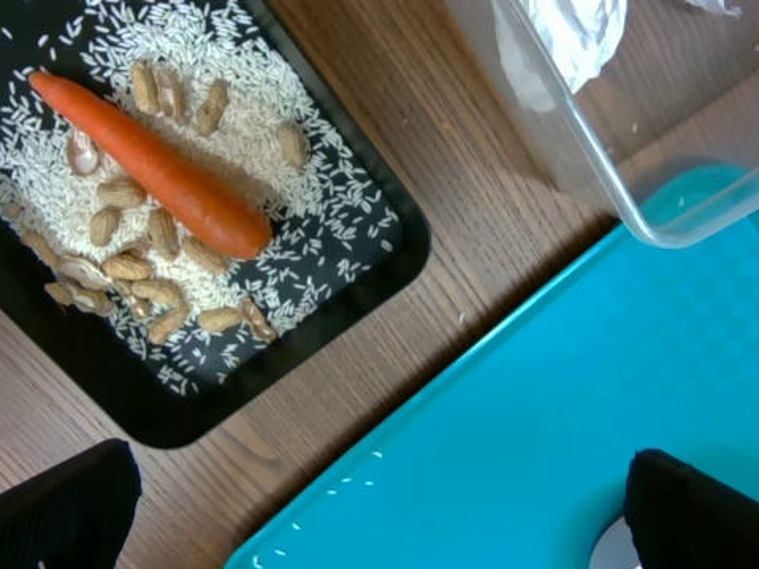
Before I do anything, I need to know how wide the carrot is. Just about 2.2 cm.
Whats the length of the carrot I make the carrot about 13.6 cm.
From the teal tray at (696,351), how far is the black tray at (162,419)? Straight line: 31.5 cm.
